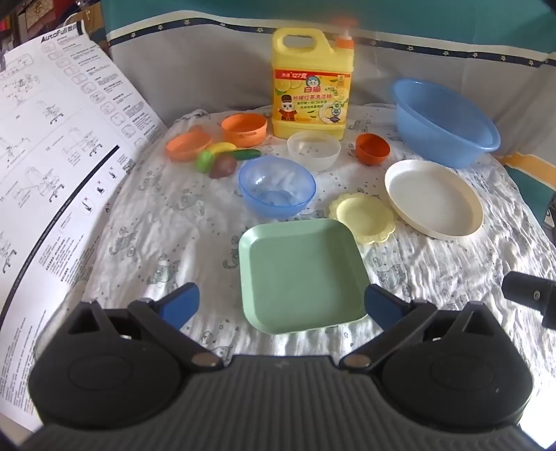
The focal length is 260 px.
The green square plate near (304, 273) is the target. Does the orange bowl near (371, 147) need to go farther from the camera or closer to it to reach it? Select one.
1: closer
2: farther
1: closer
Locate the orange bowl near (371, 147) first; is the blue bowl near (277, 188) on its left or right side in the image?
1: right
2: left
2: left
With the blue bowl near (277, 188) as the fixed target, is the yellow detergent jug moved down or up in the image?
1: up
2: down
2: down
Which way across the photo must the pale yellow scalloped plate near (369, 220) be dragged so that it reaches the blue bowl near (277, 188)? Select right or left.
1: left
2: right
1: left
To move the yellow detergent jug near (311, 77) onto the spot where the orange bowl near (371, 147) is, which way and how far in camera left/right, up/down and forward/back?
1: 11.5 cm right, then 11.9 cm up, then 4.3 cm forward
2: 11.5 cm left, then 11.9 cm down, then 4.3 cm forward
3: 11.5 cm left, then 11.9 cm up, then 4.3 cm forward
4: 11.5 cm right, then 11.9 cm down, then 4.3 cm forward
4: 11.5 cm right, then 11.9 cm down, then 4.3 cm forward
